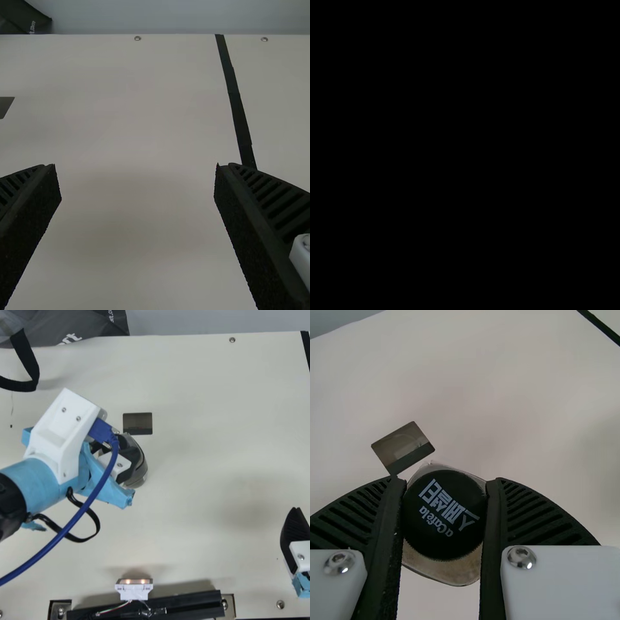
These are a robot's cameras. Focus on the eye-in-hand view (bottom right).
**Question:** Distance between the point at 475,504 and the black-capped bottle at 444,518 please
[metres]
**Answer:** It's about 0.014 metres.

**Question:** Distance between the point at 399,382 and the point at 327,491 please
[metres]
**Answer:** It's about 0.170 metres.

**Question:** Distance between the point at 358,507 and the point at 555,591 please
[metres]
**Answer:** It's about 0.074 metres.

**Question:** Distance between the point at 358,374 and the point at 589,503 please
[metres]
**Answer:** It's about 0.344 metres.

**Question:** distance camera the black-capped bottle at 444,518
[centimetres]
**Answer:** 10.4 centimetres or so.

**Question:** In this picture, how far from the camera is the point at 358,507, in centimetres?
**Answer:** Roughly 9.7 centimetres.

